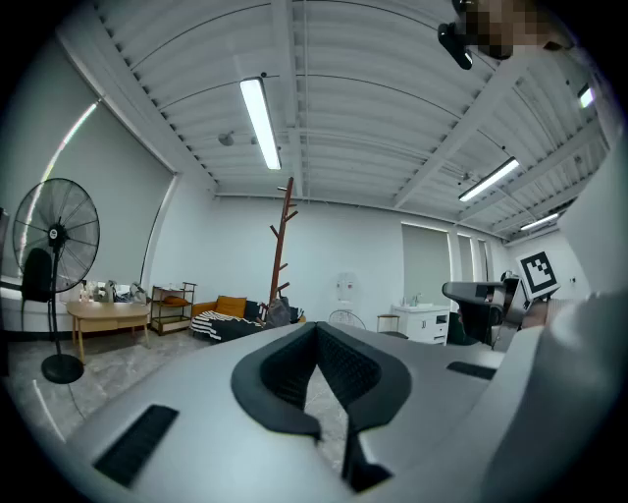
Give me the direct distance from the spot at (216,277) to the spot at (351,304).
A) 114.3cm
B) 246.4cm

B

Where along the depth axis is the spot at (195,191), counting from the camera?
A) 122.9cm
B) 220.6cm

B

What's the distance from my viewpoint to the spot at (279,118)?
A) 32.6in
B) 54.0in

B

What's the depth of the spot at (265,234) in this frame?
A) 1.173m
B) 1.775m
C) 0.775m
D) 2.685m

D

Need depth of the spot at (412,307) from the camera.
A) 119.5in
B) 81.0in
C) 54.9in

B

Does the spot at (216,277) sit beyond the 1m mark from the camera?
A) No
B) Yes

B

